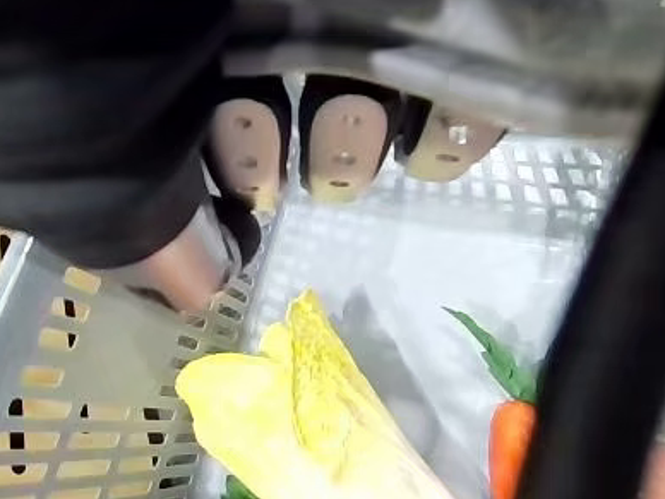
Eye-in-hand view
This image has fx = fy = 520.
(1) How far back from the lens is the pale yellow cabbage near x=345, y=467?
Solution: Roughly 8.6 in
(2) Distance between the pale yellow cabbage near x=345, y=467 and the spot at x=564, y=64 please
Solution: Roughly 7.3 in
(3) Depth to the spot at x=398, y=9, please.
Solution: Roughly 2.8 in
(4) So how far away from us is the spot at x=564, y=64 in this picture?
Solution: Roughly 2.9 in
